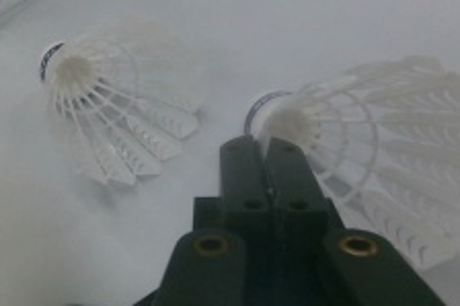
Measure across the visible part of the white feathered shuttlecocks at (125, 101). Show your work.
Physical size ≈ 6.7 cm
Edge pixels: (57, 129), (194, 74)
Apparent size = √((194 - 57)² + (129 - 74)²) = 148 px
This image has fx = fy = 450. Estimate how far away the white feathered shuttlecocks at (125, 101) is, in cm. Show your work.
Distance = focal length · physical size / apparent size = 450 · 6.7 / 148 = 20.4 cm
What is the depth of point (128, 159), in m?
0.19
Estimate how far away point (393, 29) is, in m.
0.19
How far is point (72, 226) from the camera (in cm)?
17.5
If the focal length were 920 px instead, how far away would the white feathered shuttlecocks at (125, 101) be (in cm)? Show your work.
Distance = focal length · physical size / apparent size = 920 · 6.7 / 148 = 41.6 cm
